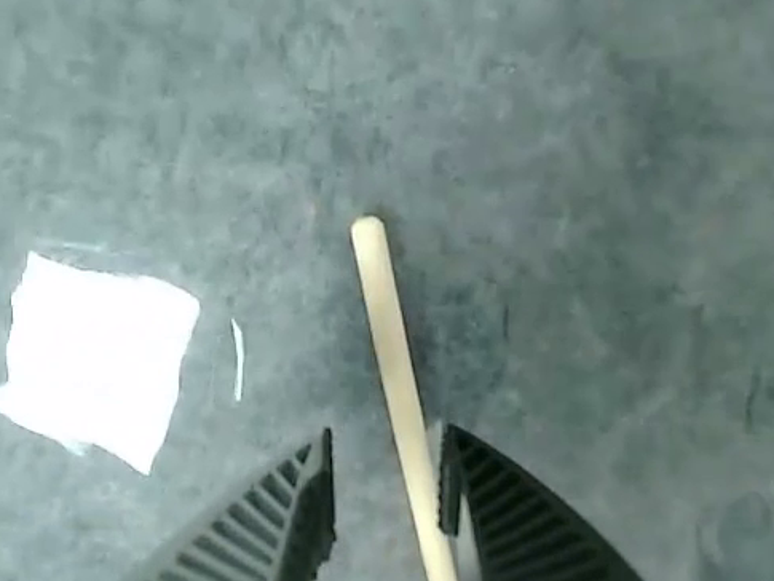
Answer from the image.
the small pale scrap at (98, 340) width estimate - 3 cm.
viewer distance to the small pale scrap at (98, 340) - 13 cm.
